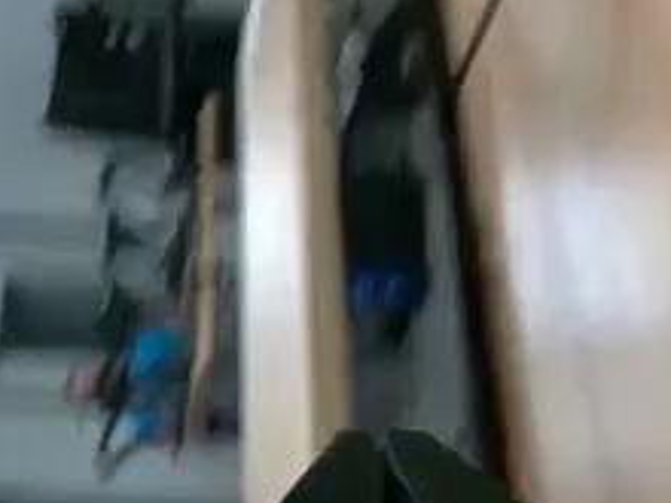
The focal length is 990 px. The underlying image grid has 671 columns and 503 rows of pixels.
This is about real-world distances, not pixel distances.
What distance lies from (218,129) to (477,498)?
4178 mm

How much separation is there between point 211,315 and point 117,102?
1.352 metres

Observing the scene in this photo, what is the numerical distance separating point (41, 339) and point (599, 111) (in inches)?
160.86

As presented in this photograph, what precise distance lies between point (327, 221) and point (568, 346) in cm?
18.4

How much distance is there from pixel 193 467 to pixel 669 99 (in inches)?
160.32

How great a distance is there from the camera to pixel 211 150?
4112 millimetres

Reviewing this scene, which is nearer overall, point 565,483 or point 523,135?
point 565,483

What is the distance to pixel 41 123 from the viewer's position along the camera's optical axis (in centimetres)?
460.3

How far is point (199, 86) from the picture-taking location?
4.630 meters

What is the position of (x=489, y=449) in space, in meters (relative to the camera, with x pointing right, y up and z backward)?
(0.087, -0.113, -0.561)

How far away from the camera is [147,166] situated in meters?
4.545

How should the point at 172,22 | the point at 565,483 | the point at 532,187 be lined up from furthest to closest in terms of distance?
the point at 172,22 → the point at 532,187 → the point at 565,483

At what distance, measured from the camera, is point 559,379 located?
19.33 inches

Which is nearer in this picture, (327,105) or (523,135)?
(327,105)

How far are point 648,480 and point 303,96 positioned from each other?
0.678 ft

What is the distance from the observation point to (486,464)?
555 millimetres

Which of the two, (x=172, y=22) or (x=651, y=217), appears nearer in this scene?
(x=651, y=217)

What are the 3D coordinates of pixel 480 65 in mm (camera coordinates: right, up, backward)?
(94, 121, -656)

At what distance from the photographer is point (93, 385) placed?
4245 millimetres

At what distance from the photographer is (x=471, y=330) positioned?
1.977ft

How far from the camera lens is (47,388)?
4.203 metres

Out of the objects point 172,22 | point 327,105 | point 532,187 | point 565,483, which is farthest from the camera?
point 172,22

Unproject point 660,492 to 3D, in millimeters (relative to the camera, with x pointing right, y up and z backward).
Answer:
(128, -96, -391)
